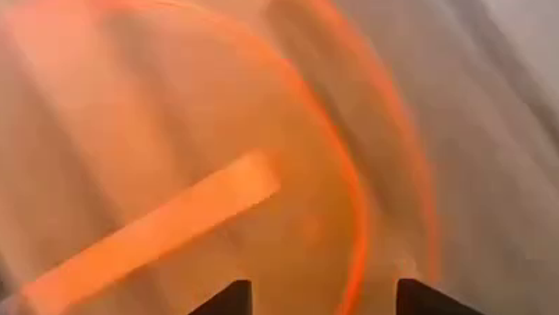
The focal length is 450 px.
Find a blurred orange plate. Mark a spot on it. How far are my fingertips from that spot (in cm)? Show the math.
Where the fingertips would meet: at (333, 298), depth ≈ 10.9 cm
Blurred orange plate: at (184, 208), depth ≈ 14.3 cm
Forward = object depth − fingertip depth = 14.3 − 10.9 = 3.4 cm
Right of the fingertips ≈ -4.4 cm
Down from the fingertips ≈ -2.3 cm
Straight-line distance = √(forward² + right² + down²) = √(3.4² + (-4.4)² + (-2.3)²) = 6.0 cm
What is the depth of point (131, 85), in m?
0.137
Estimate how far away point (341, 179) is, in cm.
11.4
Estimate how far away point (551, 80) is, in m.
0.087
